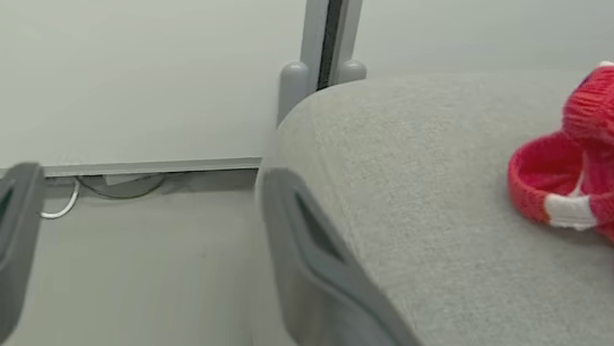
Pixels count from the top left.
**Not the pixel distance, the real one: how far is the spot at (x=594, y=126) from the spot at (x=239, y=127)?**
573 millimetres

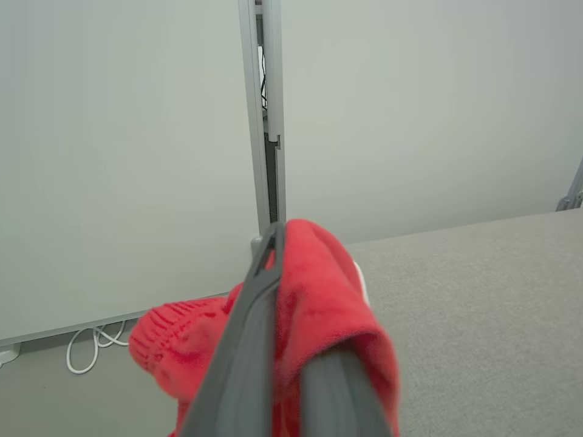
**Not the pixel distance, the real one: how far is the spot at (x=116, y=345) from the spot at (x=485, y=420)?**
839 millimetres

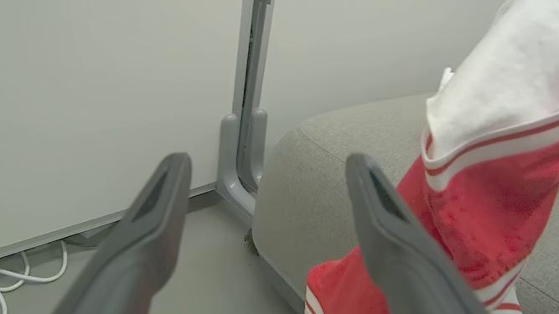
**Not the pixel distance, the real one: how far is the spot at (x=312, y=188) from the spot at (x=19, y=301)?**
526 millimetres

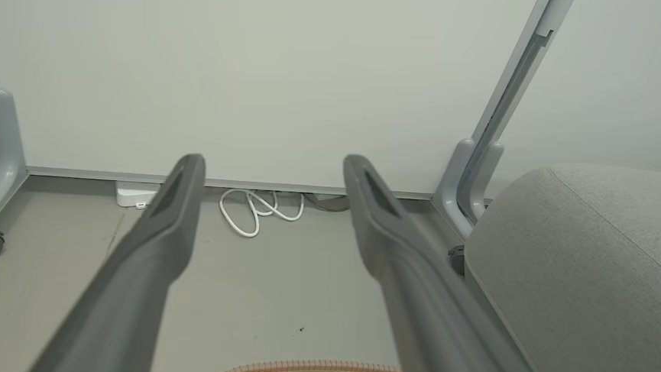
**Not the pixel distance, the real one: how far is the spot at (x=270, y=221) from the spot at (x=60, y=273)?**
411 millimetres

